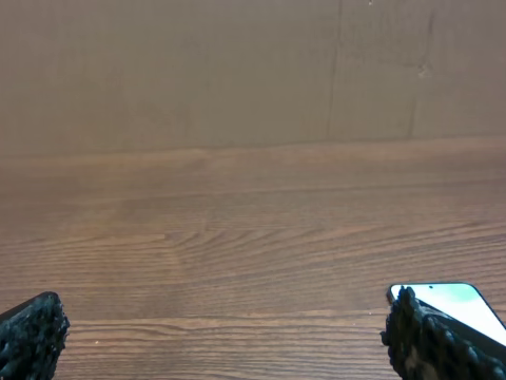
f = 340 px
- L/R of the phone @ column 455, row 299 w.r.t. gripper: right
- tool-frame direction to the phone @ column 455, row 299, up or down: down
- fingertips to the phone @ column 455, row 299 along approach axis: 14.9 centimeters
